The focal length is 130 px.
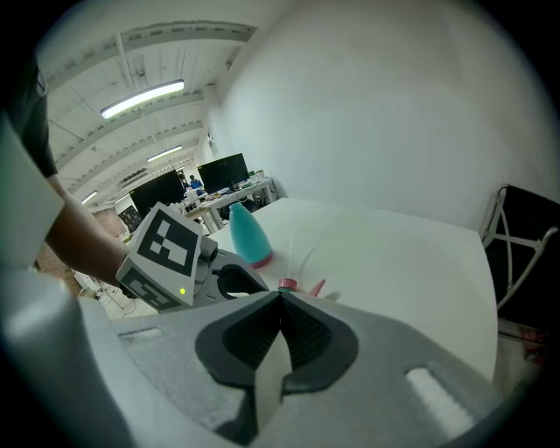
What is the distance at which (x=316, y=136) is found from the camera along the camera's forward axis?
3.357 ft

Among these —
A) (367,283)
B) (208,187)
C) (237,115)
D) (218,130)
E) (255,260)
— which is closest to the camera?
(367,283)

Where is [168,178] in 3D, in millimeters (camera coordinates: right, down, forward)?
(-1210, -491, 1140)

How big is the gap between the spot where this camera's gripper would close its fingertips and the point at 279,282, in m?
0.105

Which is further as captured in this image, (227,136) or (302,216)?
(227,136)

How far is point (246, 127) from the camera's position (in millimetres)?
1608

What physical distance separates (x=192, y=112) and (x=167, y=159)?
2.183 meters

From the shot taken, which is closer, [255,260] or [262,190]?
[255,260]

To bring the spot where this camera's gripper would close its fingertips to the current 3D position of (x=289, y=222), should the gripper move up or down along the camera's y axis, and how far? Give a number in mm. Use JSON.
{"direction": "up", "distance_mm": 59}

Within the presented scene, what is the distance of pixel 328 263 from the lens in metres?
0.243

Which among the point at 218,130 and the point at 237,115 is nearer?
the point at 237,115

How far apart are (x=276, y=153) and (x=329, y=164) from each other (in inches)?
27.89

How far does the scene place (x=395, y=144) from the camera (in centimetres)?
62.7

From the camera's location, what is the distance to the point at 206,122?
2.094 metres

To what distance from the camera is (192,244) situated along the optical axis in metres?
0.128

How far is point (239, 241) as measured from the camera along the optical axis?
0.262 meters

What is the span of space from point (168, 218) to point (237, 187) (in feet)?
5.224

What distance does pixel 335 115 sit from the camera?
2.648ft

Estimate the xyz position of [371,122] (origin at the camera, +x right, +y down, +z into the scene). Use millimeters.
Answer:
(605, -689, 659)

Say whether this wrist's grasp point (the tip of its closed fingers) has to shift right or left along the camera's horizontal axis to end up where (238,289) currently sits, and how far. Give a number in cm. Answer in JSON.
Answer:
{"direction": "left", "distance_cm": 6.5}

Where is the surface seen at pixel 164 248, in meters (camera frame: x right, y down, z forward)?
(-0.104, 0.022, 0.096)

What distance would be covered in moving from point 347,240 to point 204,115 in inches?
131.16

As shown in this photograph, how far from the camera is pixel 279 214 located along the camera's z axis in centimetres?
51.4

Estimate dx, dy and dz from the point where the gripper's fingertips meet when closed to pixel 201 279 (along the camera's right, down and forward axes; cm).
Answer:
(-8.2, 0.9, 2.4)

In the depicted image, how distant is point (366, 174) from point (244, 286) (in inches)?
43.28

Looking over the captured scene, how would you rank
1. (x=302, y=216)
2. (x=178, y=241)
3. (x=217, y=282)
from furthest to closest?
(x=302, y=216)
(x=217, y=282)
(x=178, y=241)

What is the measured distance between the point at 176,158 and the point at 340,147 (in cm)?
514.4
